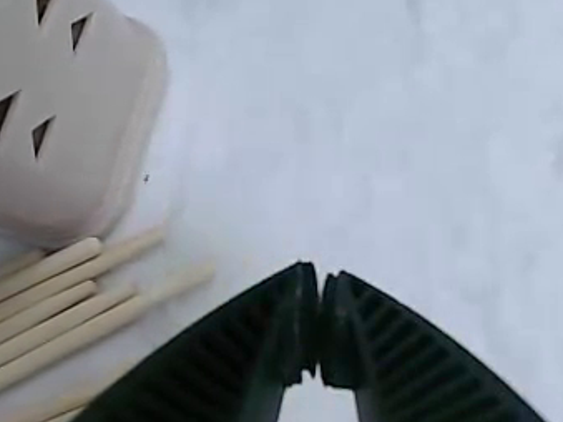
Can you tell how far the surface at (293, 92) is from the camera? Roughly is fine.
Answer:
approximately 22 cm
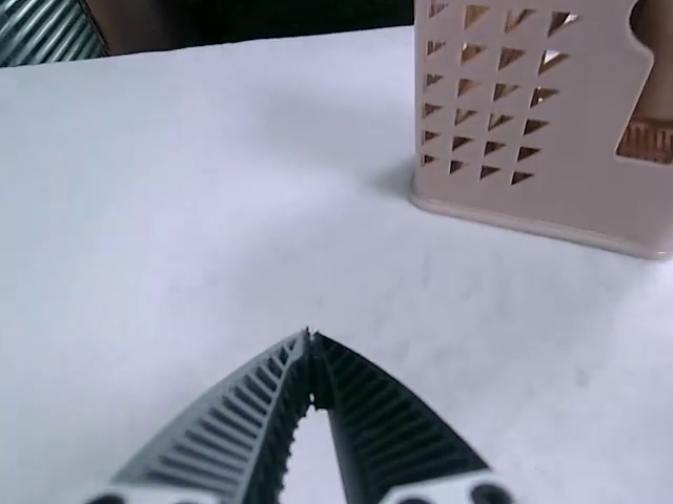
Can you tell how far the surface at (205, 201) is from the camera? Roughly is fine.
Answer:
approximately 29 cm
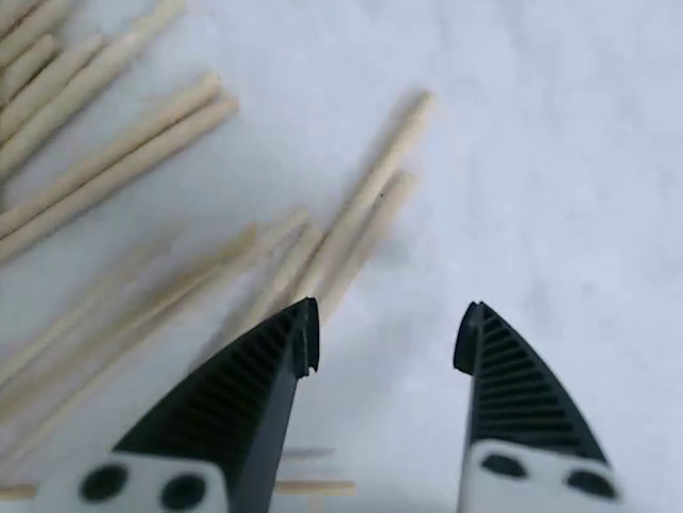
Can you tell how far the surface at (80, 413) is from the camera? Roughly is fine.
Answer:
approximately 17 cm
